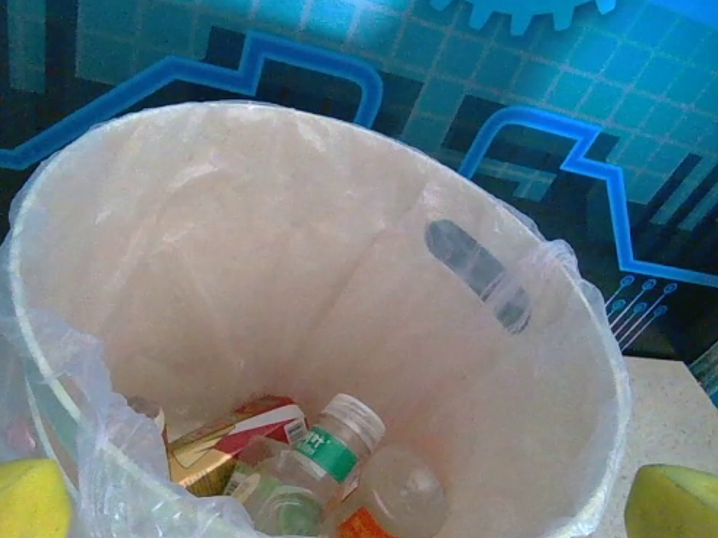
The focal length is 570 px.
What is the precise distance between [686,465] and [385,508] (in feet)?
1.75

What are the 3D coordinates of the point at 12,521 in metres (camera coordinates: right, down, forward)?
(-0.049, 0.036, 0.077)

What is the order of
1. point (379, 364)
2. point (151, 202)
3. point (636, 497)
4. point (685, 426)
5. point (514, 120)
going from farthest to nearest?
1. point (685, 426)
2. point (514, 120)
3. point (379, 364)
4. point (151, 202)
5. point (636, 497)

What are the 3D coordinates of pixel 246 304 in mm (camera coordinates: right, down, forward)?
(-81, 26, 406)

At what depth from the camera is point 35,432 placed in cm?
16.0

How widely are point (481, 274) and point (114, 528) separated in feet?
0.81

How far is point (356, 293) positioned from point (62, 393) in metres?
0.26

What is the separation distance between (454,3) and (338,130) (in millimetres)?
172

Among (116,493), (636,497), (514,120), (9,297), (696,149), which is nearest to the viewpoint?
(636,497)

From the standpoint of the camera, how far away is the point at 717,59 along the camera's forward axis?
0.52 metres

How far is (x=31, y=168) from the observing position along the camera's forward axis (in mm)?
448

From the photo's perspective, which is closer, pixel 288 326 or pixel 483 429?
pixel 483 429

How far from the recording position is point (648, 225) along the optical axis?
648mm

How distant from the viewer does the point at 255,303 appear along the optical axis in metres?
0.41

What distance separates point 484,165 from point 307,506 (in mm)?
355

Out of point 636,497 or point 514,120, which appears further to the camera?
point 514,120

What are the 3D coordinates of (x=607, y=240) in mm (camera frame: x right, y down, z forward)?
(279, -32, 649)

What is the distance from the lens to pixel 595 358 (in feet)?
0.86

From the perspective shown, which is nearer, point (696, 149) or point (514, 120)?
point (514, 120)

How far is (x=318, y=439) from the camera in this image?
33.7 centimetres

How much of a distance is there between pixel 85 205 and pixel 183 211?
8.5cm

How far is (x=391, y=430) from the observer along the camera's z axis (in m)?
0.40

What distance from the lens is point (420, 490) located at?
340 millimetres
